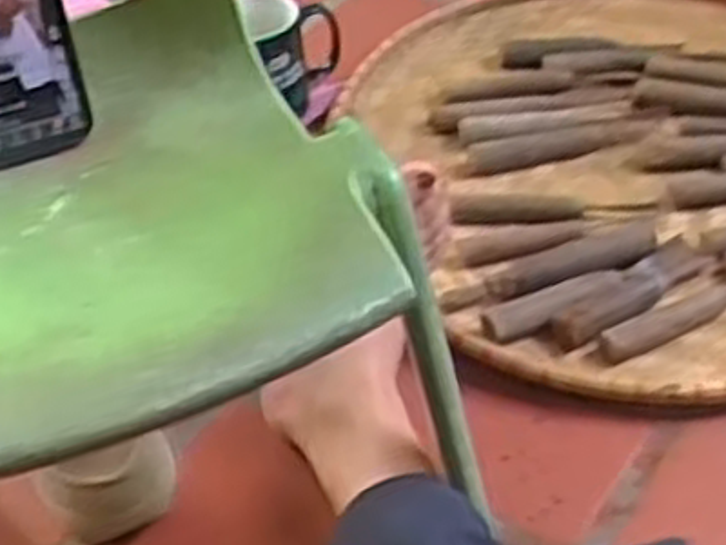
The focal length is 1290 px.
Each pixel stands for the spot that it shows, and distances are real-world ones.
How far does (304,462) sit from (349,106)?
0.350 meters

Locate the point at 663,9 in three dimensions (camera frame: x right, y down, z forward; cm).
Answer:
(25.9, -22.7, 110.9)

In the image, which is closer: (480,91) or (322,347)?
(322,347)

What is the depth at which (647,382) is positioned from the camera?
2.807ft

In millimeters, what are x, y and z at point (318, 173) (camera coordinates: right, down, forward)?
(-24, -52, 683)

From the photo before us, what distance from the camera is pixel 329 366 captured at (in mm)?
823

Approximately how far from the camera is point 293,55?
1.058 meters

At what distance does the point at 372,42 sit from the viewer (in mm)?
1110

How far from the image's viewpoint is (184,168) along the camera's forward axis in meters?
0.719

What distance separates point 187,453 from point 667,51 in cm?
51.9

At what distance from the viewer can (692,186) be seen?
3.186 feet

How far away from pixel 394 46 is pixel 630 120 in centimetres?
21.8

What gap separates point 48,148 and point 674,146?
0.487 metres

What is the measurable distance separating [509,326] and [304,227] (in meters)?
0.279

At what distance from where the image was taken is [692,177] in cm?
97.2

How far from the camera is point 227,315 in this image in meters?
0.619

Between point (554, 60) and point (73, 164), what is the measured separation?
500 mm

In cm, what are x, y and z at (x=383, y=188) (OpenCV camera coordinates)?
(1.1, -4.4, 67.1)

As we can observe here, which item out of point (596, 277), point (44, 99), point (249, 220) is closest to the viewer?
point (249, 220)

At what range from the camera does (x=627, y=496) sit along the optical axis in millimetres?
826

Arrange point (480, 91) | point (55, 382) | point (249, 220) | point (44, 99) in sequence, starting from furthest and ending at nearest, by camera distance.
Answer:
1. point (480, 91)
2. point (44, 99)
3. point (249, 220)
4. point (55, 382)

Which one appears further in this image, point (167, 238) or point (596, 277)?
point (596, 277)

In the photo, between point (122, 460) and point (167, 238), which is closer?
point (167, 238)
